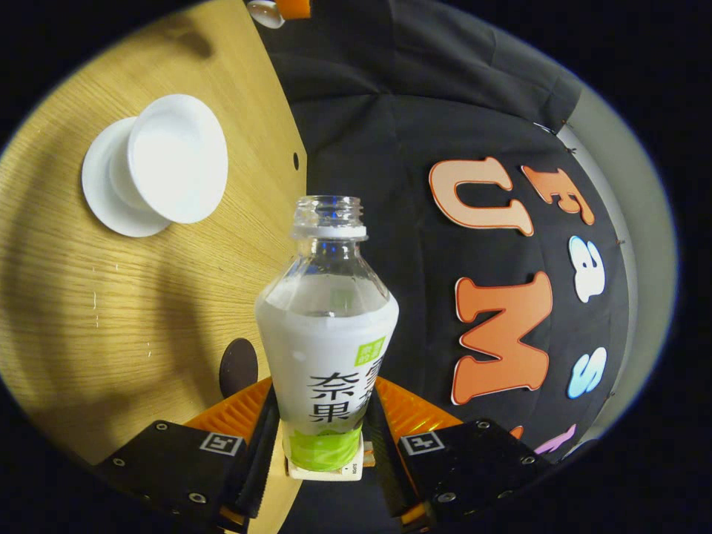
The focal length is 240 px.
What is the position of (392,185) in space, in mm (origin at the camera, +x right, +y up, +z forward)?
(112, 266, 651)

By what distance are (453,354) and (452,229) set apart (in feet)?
1.19

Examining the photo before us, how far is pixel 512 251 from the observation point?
0.57 meters

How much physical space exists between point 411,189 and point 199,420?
2.299ft

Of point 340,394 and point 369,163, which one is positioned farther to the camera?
point 369,163

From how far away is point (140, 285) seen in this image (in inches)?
4.36

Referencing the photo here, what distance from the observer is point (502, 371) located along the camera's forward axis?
19.10 inches

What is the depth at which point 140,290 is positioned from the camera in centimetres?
11.0

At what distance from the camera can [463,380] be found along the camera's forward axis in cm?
49.7

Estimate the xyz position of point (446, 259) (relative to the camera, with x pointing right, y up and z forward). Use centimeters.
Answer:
(23.2, 2.1, 58.5)

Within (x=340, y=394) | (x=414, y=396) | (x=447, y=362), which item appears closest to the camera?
(x=340, y=394)

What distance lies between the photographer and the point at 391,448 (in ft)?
0.21

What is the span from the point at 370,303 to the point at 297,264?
0.106ft

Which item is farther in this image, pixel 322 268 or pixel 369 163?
pixel 369 163

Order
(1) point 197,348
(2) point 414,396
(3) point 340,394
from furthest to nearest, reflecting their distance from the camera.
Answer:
(1) point 197,348, (2) point 414,396, (3) point 340,394

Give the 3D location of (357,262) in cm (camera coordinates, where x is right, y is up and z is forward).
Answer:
(0.1, 0.2, 9.4)

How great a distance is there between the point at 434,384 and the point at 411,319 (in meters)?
0.20

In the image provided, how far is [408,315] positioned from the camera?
22.14 inches

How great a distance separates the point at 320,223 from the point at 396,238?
1.784 feet

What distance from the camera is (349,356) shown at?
79mm

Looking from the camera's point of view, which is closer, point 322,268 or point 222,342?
point 322,268

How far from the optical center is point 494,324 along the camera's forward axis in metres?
0.53

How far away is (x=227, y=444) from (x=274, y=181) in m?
0.46
